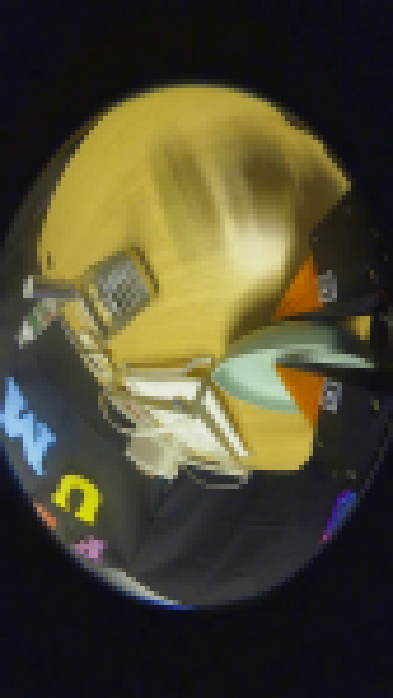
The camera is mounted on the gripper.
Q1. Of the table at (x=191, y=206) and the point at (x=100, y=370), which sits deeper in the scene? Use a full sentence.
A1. Of the pair the table at (x=191, y=206) and the point at (x=100, y=370), the one farther out is the point at (x=100, y=370).

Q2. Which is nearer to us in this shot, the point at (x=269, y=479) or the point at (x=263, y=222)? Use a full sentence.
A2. Of the point at (x=269, y=479) and the point at (x=263, y=222), the shallower in depth is the point at (x=263, y=222).

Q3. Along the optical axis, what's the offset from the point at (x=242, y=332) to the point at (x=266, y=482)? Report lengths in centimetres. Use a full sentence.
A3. The extra depth of the point at (x=266, y=482) over the point at (x=242, y=332) is 48.6 centimetres.

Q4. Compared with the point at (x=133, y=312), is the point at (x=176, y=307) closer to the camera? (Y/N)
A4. N

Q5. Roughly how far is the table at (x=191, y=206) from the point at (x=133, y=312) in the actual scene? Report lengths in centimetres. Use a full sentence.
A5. Taking depth into account, the table at (x=191, y=206) and the point at (x=133, y=312) are 12.8 centimetres apart.

